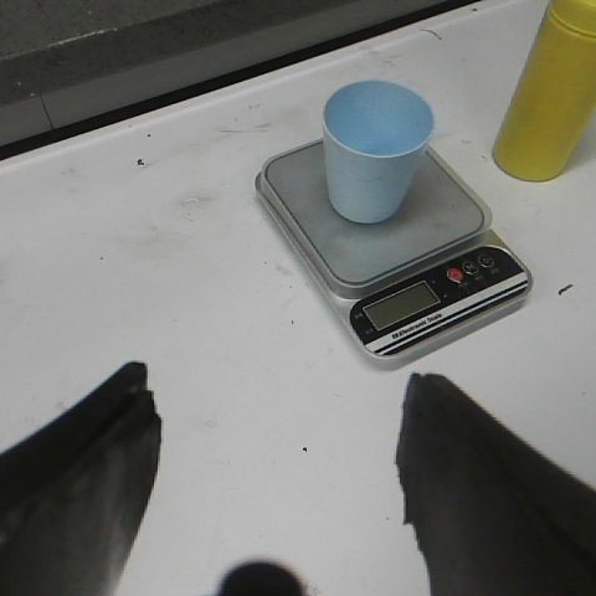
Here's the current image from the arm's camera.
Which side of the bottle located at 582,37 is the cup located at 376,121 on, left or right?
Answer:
Left.
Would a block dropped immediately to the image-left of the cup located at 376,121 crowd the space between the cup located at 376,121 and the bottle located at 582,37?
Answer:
No.
